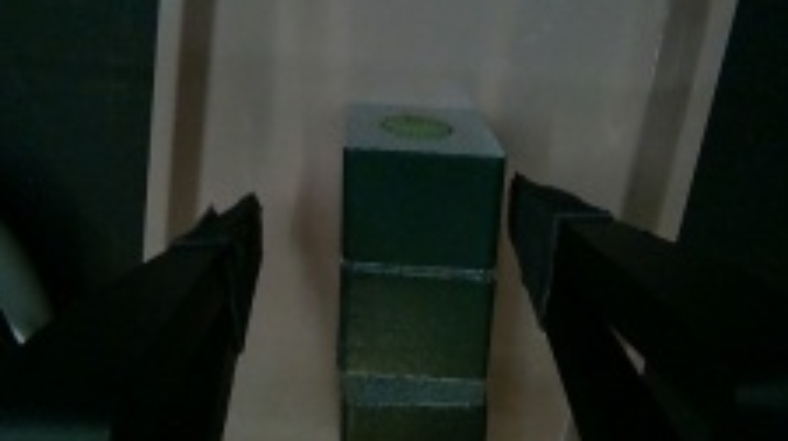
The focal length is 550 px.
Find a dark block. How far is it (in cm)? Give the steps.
Location: (394, 323)
Opposite edges: (342, 319), (489, 326)
Apparent span = √((489 − 342)² + (326 − 319)²) = 147 px
Actual span ≈ 3.2 cm
Distance = focal length × actual span ÷ apparent span = 550 × 3.2 ÷ 147 = 12.0 cm
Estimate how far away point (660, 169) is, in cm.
15.7
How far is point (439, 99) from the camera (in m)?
0.15
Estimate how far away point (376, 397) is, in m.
0.12
